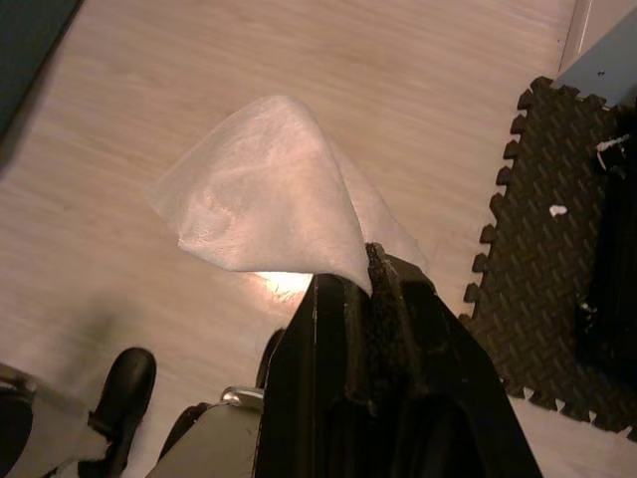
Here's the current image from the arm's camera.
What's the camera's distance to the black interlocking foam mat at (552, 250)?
27.0 inches.
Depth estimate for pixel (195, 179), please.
4.7 inches.
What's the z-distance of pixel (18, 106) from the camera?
29.6 inches.
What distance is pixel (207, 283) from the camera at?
26.0 inches.
